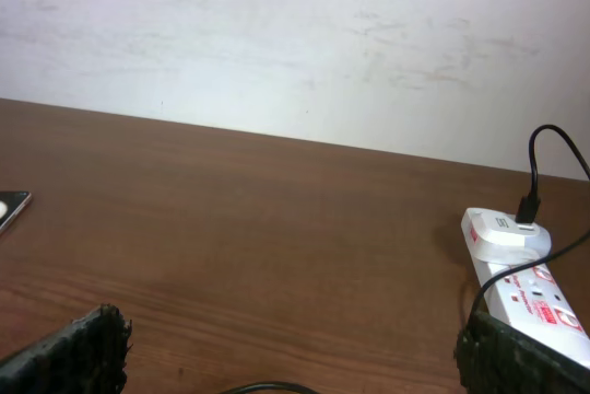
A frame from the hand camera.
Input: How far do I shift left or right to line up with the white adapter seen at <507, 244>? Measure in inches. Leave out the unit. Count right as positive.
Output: 7.8
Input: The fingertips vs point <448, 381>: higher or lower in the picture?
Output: higher
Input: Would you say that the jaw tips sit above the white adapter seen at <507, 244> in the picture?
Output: no
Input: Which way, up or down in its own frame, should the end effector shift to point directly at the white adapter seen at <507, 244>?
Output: down
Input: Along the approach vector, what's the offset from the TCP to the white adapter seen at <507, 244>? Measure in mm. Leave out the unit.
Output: 214
